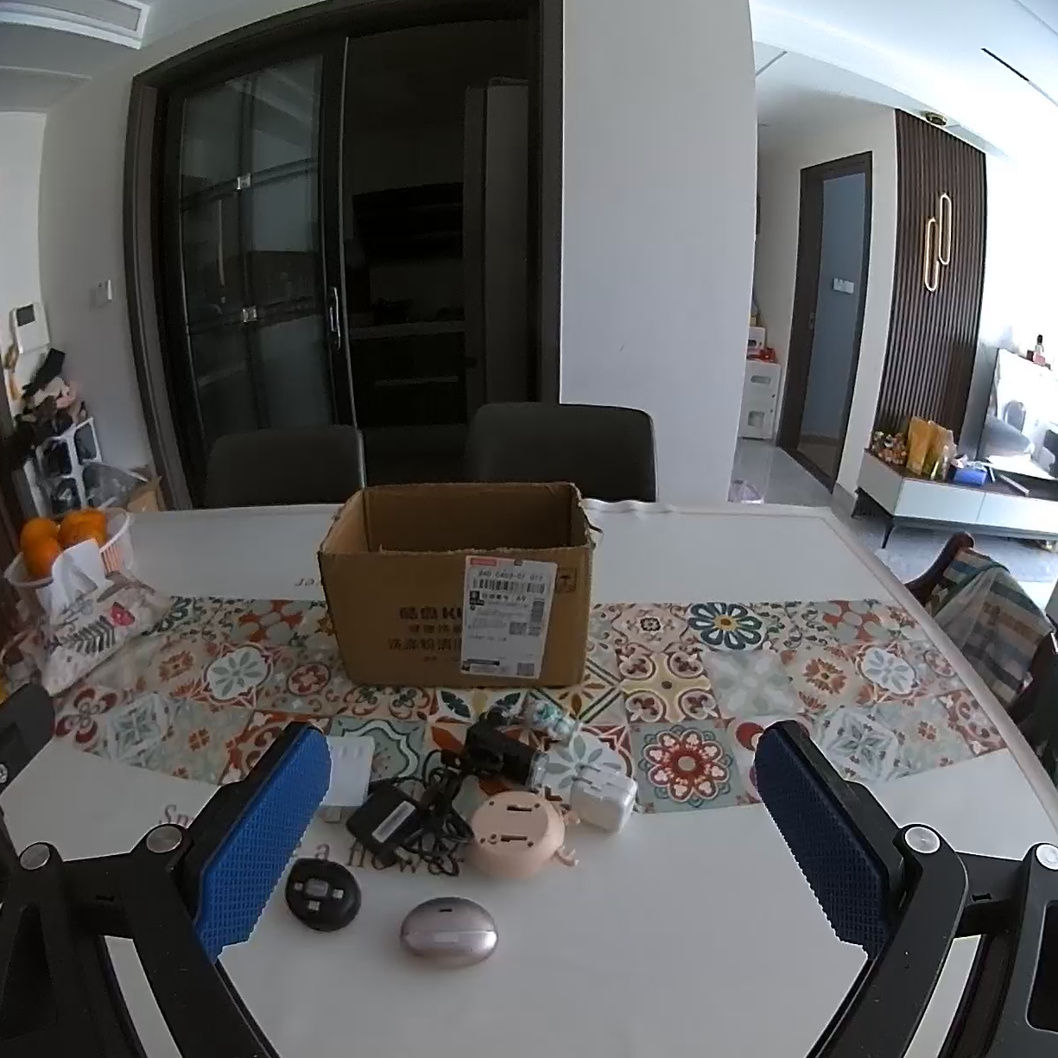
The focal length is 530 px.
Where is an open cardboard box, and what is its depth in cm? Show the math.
Pixel: (459, 586)
Edge pixels: (321, 583), (591, 583)
Size in the image = 591 - 321 = 270 px
Actual size ≈ 23.4 cm
Distance = focal length · actual size / size in the image = 530 · 23.4 / 270 = 45.9 cm
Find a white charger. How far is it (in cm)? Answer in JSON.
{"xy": [602, 802], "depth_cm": 35.7}
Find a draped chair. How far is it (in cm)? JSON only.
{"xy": [991, 621], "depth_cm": 55.6}
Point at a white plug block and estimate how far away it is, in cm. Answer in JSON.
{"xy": [351, 772], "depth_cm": 40.1}
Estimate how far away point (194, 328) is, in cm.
152.6
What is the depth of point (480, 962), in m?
0.28
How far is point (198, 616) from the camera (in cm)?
60.1
